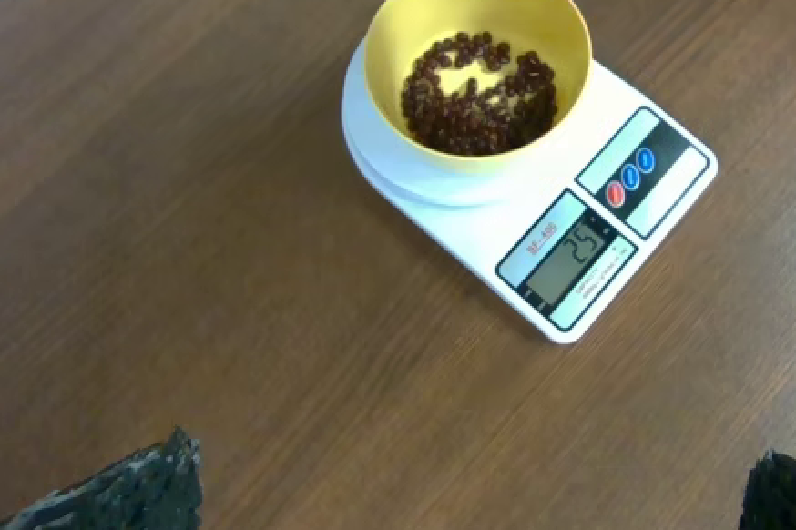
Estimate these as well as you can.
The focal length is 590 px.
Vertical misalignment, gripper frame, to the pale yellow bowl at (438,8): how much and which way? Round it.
Up by 6 cm.
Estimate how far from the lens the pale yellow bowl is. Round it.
34 cm.
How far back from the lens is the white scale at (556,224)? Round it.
35 cm.
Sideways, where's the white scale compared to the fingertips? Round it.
Right by 4 cm.
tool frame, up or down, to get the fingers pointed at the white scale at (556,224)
Down.
